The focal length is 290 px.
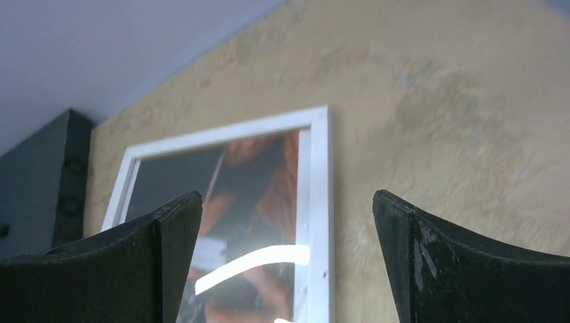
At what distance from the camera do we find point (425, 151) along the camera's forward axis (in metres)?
0.285

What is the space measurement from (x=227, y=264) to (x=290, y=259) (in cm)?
7.7

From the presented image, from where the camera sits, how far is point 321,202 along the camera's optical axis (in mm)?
301

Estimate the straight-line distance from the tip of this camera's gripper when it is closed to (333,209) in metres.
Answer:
0.160

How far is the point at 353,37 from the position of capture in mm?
381

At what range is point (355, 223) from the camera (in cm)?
28.7

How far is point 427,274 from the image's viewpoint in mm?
92

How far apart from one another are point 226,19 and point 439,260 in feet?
1.716

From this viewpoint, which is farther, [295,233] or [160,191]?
[160,191]

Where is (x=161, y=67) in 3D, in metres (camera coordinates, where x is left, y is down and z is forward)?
(0.241, -0.185, 0.541)

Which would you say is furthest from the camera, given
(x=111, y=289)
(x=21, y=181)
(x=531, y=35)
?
(x=21, y=181)

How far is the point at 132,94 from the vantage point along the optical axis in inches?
22.33

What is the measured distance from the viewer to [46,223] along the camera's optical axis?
1.414 ft

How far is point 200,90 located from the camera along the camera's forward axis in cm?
47.4

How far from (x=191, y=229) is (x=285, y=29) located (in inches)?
15.50

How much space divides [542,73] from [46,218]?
2.134 feet

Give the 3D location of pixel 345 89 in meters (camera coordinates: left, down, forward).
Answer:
(-0.067, -0.093, 0.354)

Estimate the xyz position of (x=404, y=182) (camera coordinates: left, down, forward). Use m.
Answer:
(-0.111, 0.015, 0.281)

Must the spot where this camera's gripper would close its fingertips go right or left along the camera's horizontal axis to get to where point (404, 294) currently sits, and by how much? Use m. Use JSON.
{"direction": "right", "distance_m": 0.045}

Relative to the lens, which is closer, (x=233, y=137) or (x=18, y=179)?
(x=233, y=137)

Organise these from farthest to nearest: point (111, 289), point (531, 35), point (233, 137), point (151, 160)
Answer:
point (151, 160), point (233, 137), point (531, 35), point (111, 289)

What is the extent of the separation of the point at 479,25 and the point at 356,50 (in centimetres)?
13.4

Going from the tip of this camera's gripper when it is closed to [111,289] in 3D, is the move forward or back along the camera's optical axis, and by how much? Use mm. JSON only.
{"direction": "back", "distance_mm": 75}

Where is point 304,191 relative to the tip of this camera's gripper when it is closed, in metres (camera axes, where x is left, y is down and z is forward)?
(-0.017, 0.012, 0.171)

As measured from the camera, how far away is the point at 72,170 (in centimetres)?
49.0

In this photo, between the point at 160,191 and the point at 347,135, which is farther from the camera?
the point at 160,191

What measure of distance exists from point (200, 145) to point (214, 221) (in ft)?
0.393
